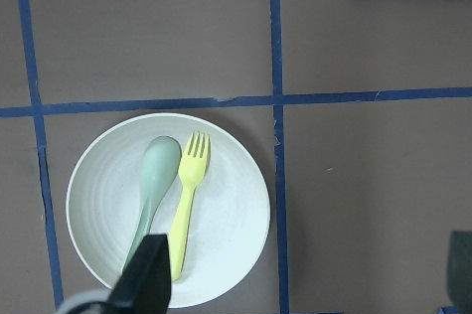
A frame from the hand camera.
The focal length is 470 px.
Prompt: With the camera held level facing south, which way from centre lies the grey-green spoon at column 161, row 157, west or east?
Response: east

Prompt: With pixel x increasing to the right, is the image centre's x minus the grey-green spoon at column 161, row 157's x-coordinate negative or positive?
Response: positive

